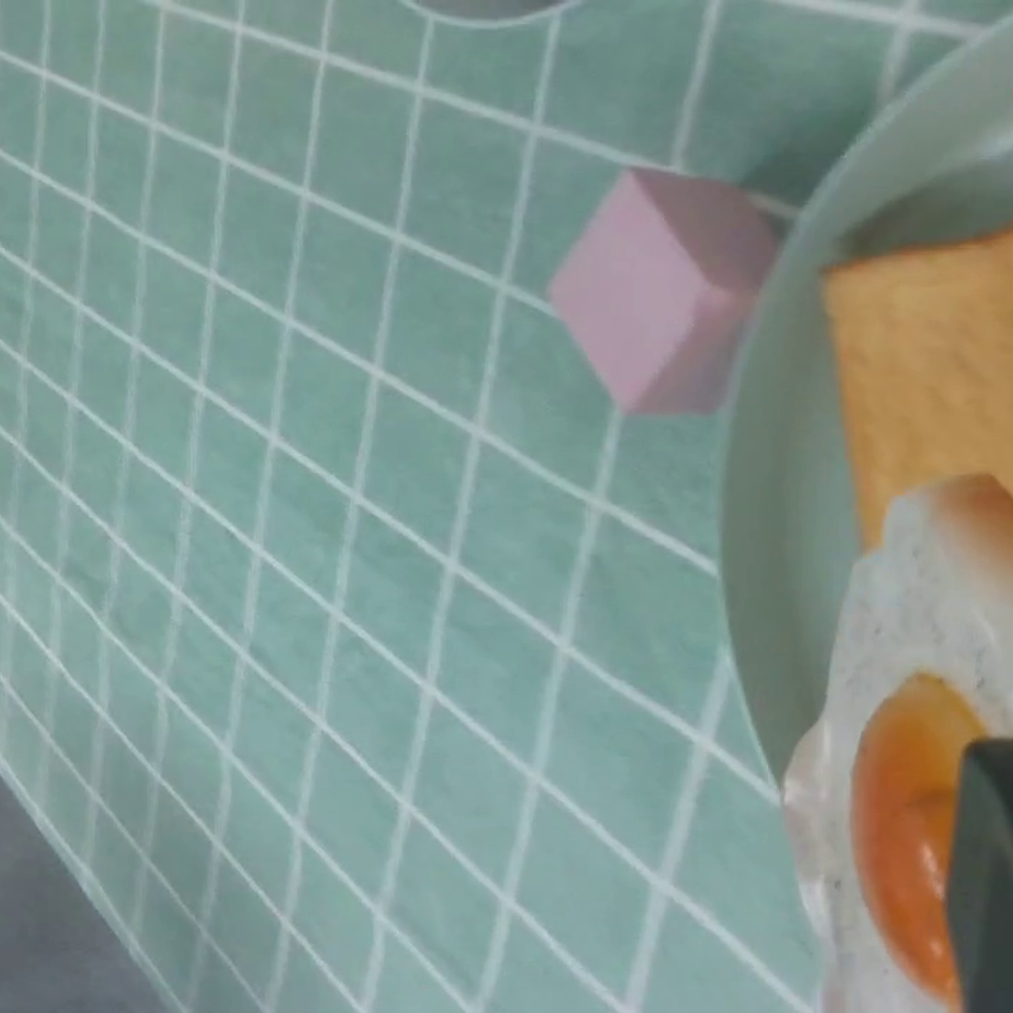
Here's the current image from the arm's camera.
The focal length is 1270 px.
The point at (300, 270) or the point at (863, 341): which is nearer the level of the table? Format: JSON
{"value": "point at (300, 270)"}
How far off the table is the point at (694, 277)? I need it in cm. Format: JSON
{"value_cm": 4}
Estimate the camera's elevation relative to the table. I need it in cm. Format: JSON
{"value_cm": 23}
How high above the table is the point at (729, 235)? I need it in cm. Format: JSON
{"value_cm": 2}
